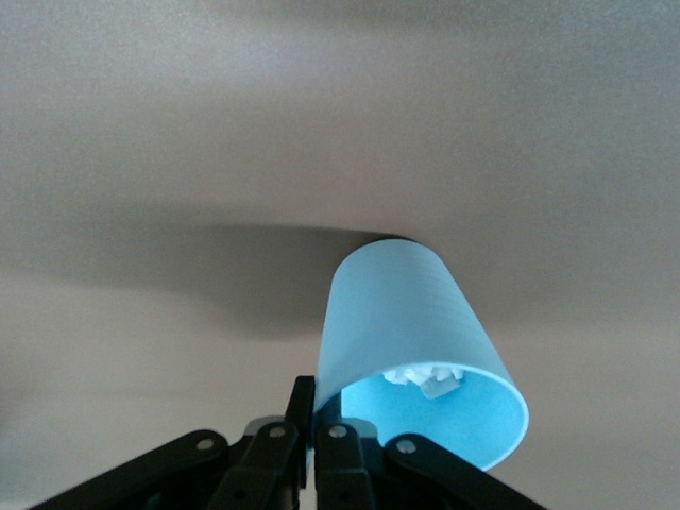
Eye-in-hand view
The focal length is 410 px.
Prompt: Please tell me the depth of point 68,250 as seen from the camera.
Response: 0.186 m

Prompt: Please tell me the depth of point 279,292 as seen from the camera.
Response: 0.207 m

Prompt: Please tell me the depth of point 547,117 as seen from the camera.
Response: 0.157 m

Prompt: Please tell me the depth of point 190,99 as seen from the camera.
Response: 0.147 m

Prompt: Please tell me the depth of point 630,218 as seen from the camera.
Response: 0.187 m

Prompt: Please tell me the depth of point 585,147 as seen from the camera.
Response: 0.165 m

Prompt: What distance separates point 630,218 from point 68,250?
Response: 0.257 m

